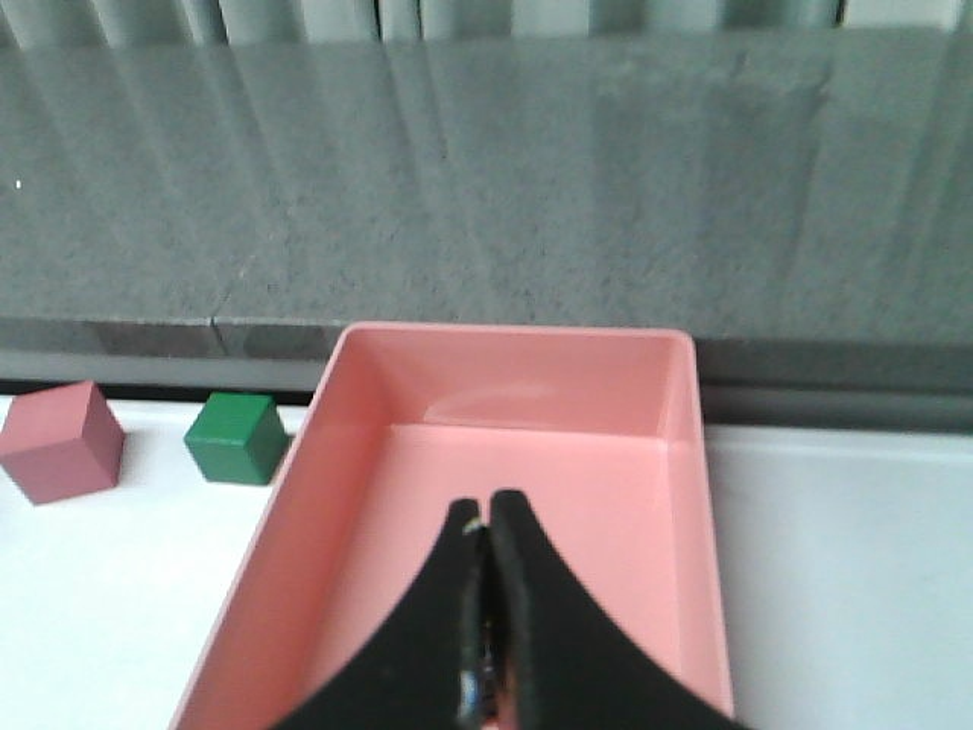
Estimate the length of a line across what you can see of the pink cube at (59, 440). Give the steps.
Real size ~ 8.1 cm
Endpoints: (48, 389), (72, 496)
Size in pixels = sqrt((72 - 48)**2 + (496 - 389)**2) = 110 px
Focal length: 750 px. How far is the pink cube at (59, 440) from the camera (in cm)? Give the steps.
Depth = focal length * real size / size in pixels = 750 * 8.1 / 110 = 55.2 cm
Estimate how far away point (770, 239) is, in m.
0.584
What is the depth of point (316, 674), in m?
0.442
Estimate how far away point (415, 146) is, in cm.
76.5
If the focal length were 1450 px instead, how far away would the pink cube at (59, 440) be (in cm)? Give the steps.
Depth = focal length * real size / size in pixels = 1450 * 8.1 / 110 = 106.8 cm
